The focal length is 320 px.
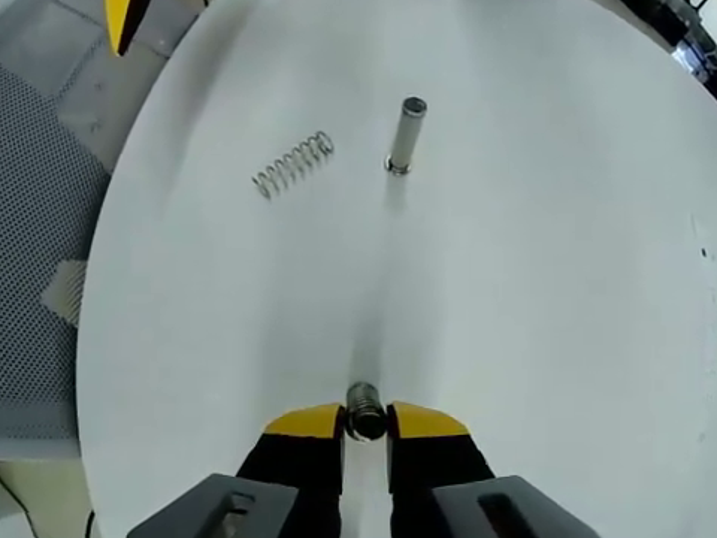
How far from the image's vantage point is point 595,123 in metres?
0.21

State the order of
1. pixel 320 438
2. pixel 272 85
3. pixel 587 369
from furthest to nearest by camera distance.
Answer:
1. pixel 272 85
2. pixel 587 369
3. pixel 320 438

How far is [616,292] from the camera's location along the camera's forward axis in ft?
0.58

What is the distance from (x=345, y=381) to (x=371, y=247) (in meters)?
0.07

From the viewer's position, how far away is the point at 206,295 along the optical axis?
16.6 centimetres

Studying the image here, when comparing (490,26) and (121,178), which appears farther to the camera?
(490,26)

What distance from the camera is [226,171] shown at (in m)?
0.18

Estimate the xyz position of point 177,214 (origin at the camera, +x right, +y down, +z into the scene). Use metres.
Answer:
(-0.115, -0.035, 0.176)

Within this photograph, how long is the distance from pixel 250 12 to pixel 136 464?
39.6 centimetres

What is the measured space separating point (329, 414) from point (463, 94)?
0.23m

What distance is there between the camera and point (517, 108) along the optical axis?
0.21 m

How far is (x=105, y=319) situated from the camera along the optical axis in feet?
0.52

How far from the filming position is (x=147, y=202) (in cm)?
17.7

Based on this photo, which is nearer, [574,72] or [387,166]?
[387,166]

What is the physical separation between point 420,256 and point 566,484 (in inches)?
7.73

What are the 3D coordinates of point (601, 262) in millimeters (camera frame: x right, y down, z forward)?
(177, -5, 182)

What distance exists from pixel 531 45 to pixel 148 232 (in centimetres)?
38.4

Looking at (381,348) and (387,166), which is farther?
(387,166)

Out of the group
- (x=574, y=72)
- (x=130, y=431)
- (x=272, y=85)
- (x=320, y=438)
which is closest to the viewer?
(x=320, y=438)

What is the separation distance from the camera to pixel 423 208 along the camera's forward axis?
183 millimetres

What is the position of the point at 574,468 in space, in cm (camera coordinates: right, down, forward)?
(15.1, 13.9, 14.9)

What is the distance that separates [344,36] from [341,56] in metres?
0.03

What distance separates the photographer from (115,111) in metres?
0.20
